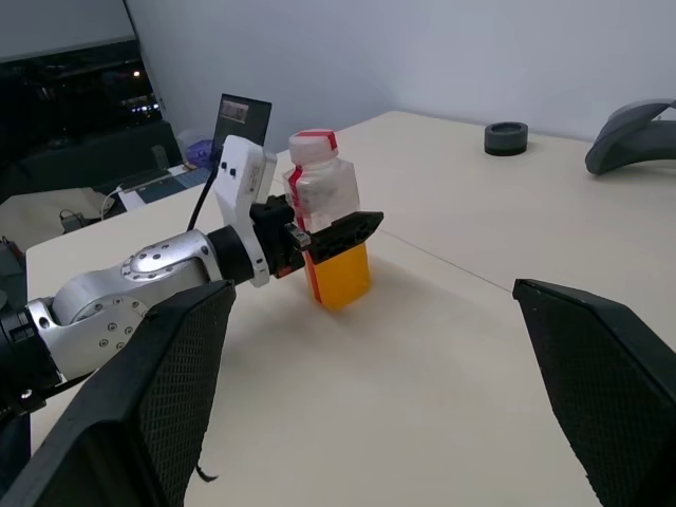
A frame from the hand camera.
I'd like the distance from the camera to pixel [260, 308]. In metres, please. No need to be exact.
0.40 metres

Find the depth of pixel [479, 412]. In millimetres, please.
276 millimetres

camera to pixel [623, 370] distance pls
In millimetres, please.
65 millimetres

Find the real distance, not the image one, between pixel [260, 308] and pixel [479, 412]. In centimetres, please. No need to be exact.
22 centimetres

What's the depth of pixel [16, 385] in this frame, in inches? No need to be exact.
9 inches

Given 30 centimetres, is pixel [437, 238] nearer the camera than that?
no

